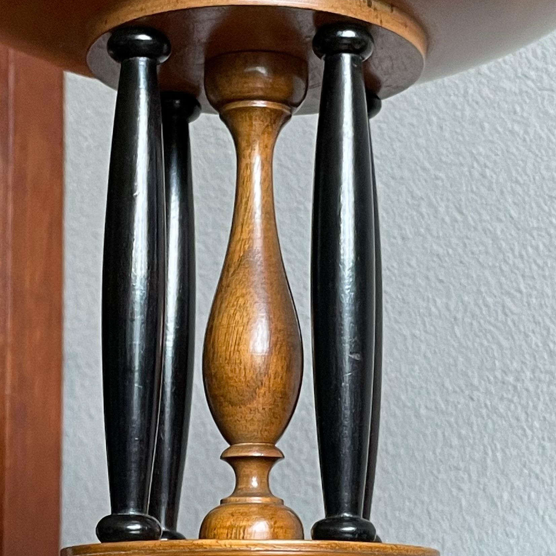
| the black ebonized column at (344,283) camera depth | 56 centimeters |
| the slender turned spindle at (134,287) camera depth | 57 centimeters |
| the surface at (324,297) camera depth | 56 centimeters |
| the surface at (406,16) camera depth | 59 centimeters |
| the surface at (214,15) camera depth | 57 centimeters |
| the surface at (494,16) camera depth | 59 centimeters |
